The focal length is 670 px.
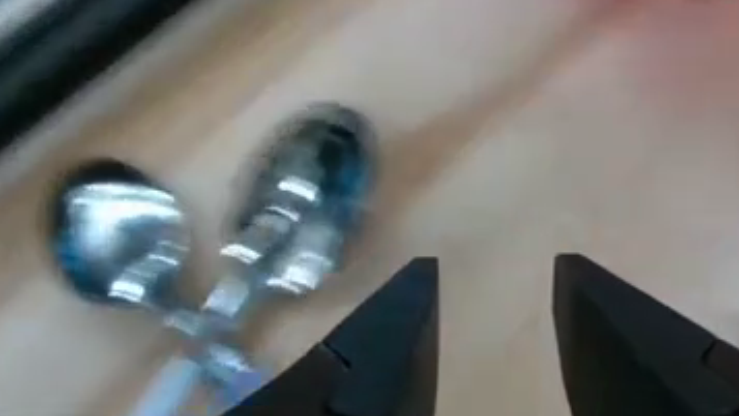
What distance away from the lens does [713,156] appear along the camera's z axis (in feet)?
0.605

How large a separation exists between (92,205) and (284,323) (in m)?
0.064

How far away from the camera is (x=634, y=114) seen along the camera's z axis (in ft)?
0.625

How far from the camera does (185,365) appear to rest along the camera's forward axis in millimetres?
186

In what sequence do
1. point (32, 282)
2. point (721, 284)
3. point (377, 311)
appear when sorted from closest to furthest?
point (377, 311)
point (721, 284)
point (32, 282)

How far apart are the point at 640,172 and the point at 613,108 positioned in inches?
0.83

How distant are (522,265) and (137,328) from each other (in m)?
0.106

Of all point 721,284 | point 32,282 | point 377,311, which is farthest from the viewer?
point 32,282

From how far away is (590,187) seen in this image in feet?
0.611

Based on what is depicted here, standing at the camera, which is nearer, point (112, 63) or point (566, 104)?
point (566, 104)

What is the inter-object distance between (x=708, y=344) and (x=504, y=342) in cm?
11.0

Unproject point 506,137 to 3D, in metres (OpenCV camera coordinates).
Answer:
(0.040, -0.021, 0.193)

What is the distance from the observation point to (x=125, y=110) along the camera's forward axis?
0.208 metres

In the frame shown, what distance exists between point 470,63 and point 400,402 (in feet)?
0.502

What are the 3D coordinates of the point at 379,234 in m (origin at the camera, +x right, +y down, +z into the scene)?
(0.003, 0.007, 0.190)

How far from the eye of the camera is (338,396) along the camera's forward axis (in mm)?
63

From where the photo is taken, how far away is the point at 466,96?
19.8cm

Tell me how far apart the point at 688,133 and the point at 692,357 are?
138 millimetres

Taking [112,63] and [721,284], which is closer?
[721,284]

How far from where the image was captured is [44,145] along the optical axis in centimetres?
20.8

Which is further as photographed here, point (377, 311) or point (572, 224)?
point (572, 224)

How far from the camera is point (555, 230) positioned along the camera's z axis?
18.4cm

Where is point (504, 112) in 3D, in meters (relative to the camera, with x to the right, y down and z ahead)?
(0.040, -0.028, 0.195)
